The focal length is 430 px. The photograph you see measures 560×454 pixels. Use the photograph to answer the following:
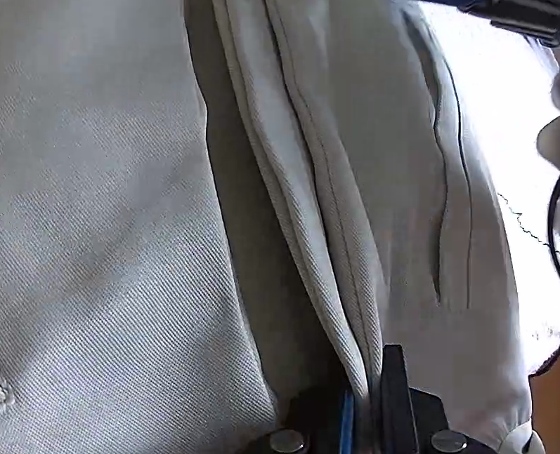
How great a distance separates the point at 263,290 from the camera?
0.13m

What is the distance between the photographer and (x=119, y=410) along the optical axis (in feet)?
0.28

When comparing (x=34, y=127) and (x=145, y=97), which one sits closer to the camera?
(x=34, y=127)

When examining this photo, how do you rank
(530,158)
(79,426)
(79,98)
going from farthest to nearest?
(530,158), (79,98), (79,426)

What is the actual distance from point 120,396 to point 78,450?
0.02 meters

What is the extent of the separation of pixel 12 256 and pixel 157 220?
0.04 m

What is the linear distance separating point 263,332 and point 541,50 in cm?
67.8

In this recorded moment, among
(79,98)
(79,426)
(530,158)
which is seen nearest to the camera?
(79,426)

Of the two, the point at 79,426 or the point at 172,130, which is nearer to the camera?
the point at 79,426

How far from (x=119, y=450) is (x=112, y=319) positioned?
0.03 m

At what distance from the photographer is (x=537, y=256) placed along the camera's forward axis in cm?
24.7

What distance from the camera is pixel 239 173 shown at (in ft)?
0.45

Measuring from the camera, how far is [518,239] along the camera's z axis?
0.23m

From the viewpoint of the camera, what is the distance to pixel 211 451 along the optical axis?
0.09m

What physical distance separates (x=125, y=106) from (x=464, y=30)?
30.8 centimetres

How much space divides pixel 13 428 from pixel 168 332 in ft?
0.14

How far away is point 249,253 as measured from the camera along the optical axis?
0.430 ft

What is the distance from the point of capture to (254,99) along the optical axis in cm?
13.1

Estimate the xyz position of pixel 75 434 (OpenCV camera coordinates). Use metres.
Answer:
(-0.048, 0.045, 0.081)

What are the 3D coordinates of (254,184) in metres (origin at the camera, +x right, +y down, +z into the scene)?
(-0.008, -0.013, 0.138)

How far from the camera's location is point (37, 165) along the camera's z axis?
0.313 feet

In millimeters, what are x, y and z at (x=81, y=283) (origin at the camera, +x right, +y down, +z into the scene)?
(-47, 12, 93)
